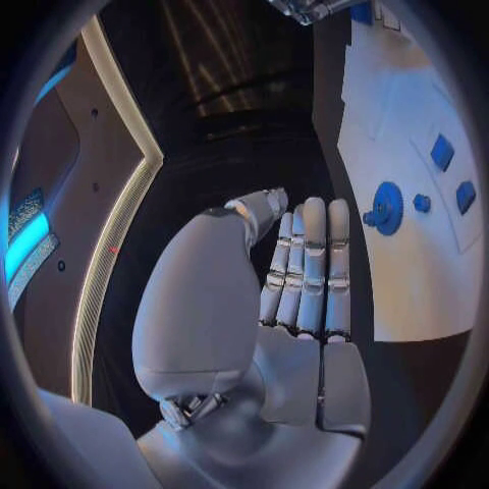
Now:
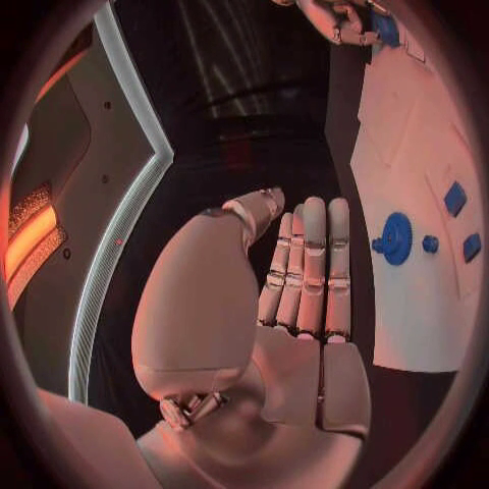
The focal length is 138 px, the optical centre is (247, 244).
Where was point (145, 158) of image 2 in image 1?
[134, 162]
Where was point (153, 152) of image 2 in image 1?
[142, 155]
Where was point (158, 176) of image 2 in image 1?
[149, 180]
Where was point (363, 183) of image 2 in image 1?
[350, 162]
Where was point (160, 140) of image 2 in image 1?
[149, 143]
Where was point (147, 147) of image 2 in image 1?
[136, 151]
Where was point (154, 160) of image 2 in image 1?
[144, 164]
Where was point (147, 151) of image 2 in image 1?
[136, 155]
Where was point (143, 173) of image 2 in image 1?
[133, 178]
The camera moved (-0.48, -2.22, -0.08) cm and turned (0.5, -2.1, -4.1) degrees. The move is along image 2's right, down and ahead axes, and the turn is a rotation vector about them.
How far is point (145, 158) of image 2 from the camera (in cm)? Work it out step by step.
In image 1: (134, 162)
Lens distortion: too large to triangulate
Estimated depth ≈ 102.3 cm
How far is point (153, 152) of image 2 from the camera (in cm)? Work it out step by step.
In image 1: (142, 155)
Lens distortion: too large to triangulate
Estimated depth ≈ 108.3 cm
